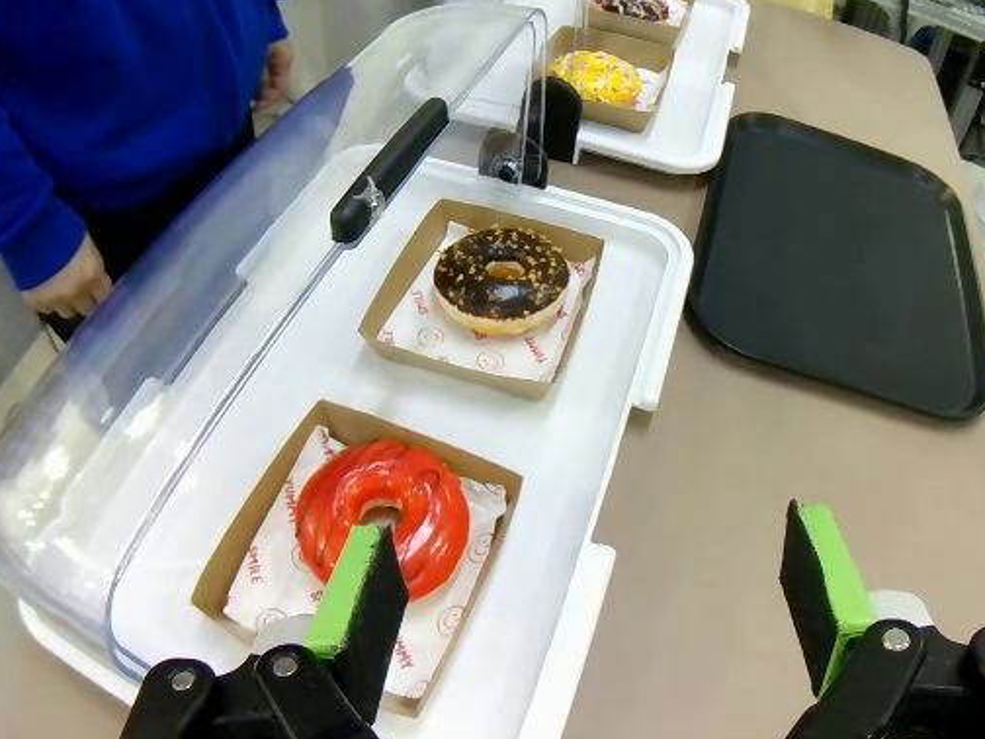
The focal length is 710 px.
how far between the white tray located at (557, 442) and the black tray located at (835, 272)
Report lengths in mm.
Best guess: 297mm.
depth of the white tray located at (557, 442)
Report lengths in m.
0.432m or so.
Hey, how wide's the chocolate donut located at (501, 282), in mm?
Roughly 93mm.
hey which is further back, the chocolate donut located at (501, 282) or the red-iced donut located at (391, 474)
The chocolate donut sits farther back.
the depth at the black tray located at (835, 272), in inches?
Roughly 22.2in.
